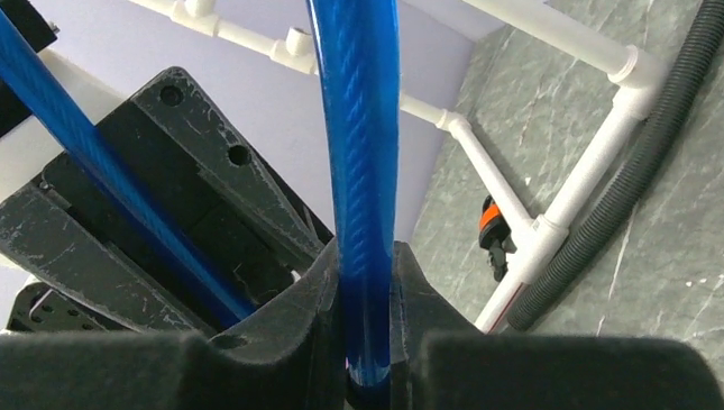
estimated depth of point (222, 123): 6.9 in.
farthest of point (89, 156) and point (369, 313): Point (89, 156).
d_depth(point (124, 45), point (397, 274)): 26.5 in.
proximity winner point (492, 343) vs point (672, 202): Point (492, 343).
